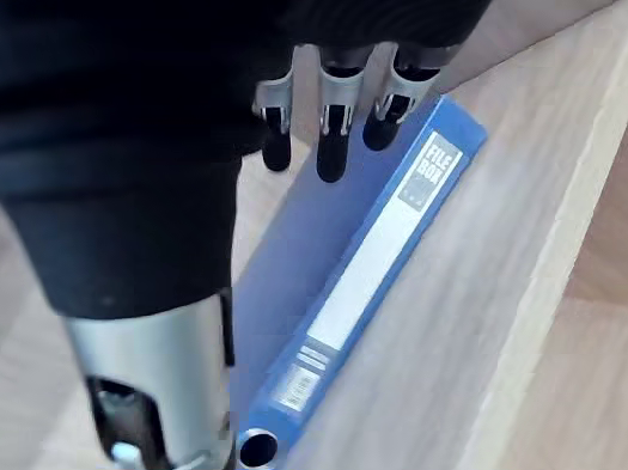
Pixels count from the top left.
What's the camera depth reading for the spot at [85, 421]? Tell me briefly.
39.1 cm, roughly.
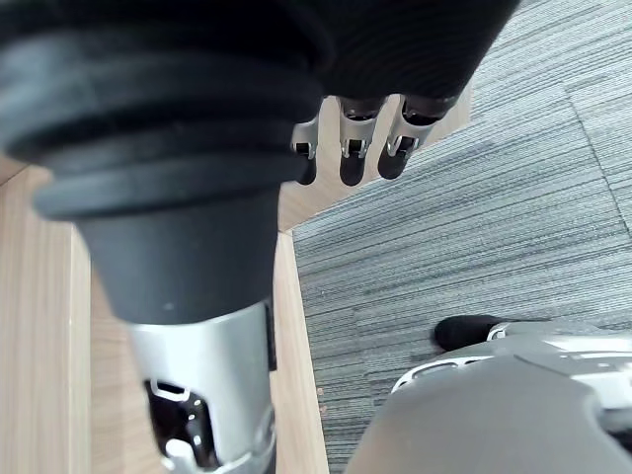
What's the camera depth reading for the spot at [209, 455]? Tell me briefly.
6.9 cm, roughly.
